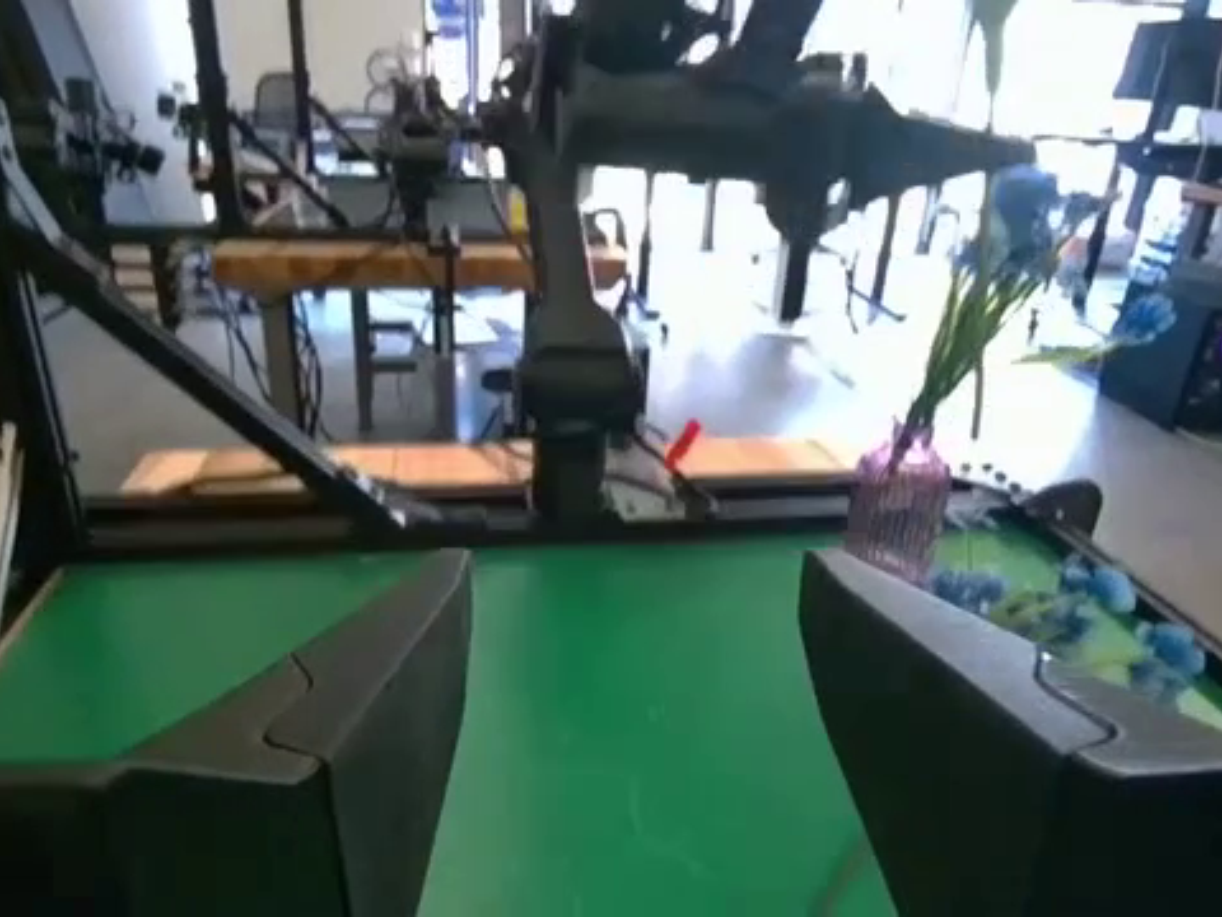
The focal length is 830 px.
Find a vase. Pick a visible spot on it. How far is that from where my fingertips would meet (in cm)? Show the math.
Where the fingertips would meet: pixel (659, 591), depth ≈ 10.9 cm
Vase: pixel (902, 472), depth ≈ 52.2 cm
Ahead = object depth − fingertip depth = 52.2 − 10.9 = 41.3 cm
Right of the fingertips ≈ 19.4 cm
Down from the fingertips ≈ -0.4 cm
Distance = √(ahead² + right² + down²) = √(41.3² + 19.4² + (-0.4)²) = 45.6 cm
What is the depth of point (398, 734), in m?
0.07
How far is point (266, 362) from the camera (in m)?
1.69
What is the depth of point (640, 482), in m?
0.65
